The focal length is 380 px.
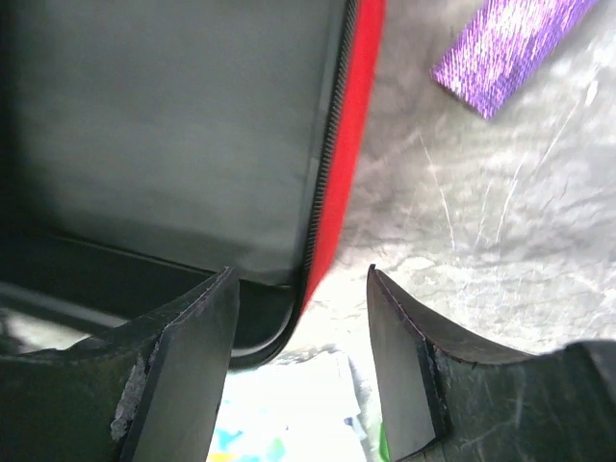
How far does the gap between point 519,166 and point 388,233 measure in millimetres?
78

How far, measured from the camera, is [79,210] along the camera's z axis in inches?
10.34

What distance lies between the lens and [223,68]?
0.719 feet

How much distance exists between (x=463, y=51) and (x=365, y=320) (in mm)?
158

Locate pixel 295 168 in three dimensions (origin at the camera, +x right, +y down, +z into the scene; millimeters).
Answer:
(-12, -35, 222)

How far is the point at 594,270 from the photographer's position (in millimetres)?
202

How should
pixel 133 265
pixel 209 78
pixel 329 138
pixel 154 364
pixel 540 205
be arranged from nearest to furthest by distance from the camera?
pixel 154 364
pixel 329 138
pixel 540 205
pixel 209 78
pixel 133 265

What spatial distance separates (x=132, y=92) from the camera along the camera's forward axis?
234 mm

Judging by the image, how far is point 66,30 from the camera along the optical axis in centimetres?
23.6

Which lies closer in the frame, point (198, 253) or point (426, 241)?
point (426, 241)

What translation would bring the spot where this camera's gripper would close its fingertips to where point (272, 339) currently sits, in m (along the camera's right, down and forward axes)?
(-0.013, 0.030, 0.017)

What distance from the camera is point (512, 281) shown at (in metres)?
0.213

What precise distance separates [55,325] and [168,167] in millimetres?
109

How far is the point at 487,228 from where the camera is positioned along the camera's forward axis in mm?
210

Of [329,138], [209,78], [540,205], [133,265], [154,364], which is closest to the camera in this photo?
[154,364]

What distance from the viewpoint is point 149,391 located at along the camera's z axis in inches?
2.79

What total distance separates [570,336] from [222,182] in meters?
0.222

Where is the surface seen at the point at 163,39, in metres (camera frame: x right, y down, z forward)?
(-0.091, -0.113, 0.224)

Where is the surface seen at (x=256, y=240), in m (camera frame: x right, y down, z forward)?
(-0.037, 0.007, 0.237)

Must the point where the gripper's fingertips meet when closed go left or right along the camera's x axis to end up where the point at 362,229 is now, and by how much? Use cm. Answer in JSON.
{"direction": "right", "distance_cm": 3.3}

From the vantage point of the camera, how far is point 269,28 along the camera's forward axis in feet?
0.694

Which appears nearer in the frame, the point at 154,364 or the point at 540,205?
the point at 154,364

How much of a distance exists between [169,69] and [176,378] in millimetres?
200

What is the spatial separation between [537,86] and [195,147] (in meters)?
0.193

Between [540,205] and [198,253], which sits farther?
[198,253]

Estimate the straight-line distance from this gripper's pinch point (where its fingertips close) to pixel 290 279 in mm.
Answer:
90

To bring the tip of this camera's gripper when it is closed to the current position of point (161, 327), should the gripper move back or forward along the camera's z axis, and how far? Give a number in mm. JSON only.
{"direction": "back", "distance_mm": 64}
